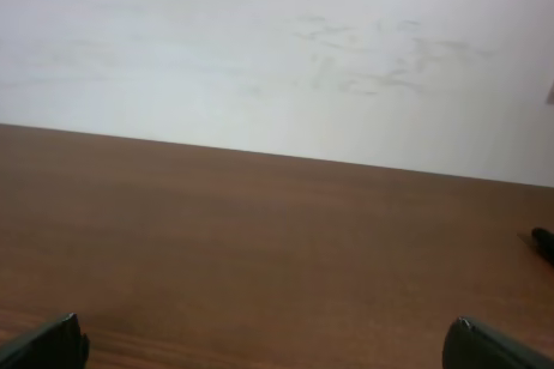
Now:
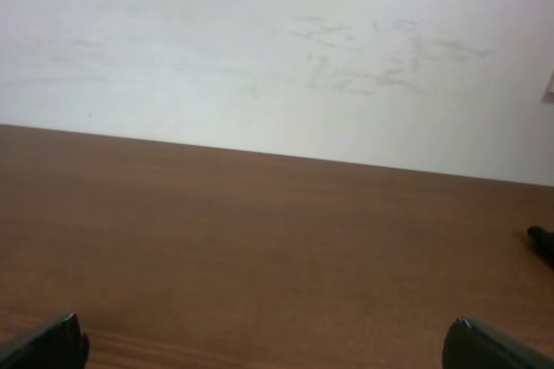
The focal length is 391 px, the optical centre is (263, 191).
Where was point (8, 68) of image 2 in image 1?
[13, 68]
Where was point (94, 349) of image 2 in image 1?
[95, 348]
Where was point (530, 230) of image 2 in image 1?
[534, 232]
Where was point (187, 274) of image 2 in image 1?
[190, 275]
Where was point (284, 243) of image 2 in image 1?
[287, 244]
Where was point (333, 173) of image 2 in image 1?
[336, 173]
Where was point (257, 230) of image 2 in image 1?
[260, 231]
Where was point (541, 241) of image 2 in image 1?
[545, 243]
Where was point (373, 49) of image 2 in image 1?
[376, 50]
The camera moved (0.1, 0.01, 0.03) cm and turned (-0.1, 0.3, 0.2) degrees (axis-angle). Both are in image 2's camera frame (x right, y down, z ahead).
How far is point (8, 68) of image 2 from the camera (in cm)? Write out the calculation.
Match in image 1: (13, 68)
Lens distortion: small
Without the rotation = (13, 68) rotated by (0.1, -0.3, -0.2) degrees = (10, 68)
Parallax in x = 10 - 8 = 2 px, too small to triangulate
Depth ~ 61.2 cm
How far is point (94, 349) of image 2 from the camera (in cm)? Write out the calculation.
Match in image 1: (95, 348)
Lens distortion: small
Without the rotation = (95, 348) rotated by (0.1, -0.3, -0.2) degrees = (93, 348)
Parallax in x = 93 - 94 = -1 px, too small to triangulate
Depth ~ 28.8 cm
